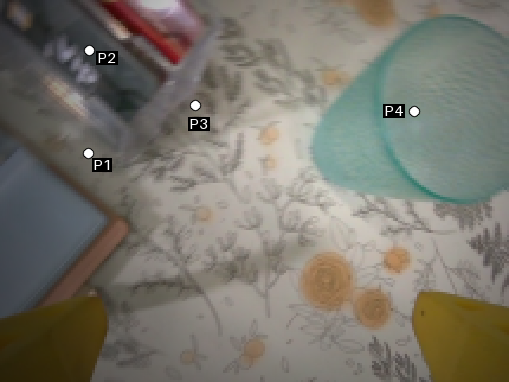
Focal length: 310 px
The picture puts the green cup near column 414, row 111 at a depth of 176 mm.
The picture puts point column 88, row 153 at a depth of 185 mm.
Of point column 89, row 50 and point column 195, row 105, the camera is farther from point column 195, row 105.
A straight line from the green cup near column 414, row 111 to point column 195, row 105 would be 132 mm long.
